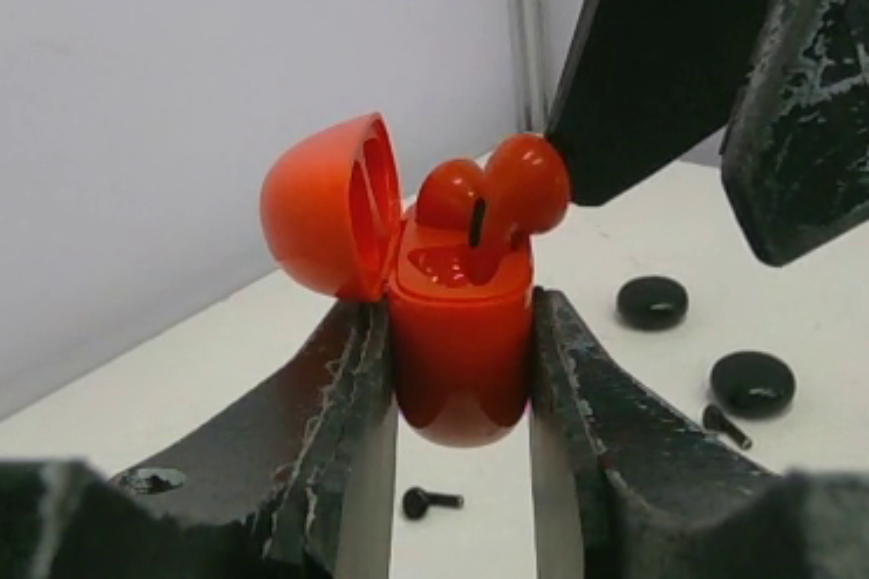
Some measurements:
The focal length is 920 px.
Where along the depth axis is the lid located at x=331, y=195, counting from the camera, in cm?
12.3 centimetres
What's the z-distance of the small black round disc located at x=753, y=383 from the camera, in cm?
53.6 centimetres
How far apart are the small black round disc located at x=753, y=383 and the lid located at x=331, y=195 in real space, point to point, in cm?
46.5 centimetres
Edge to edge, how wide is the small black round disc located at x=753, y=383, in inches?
1.9 inches
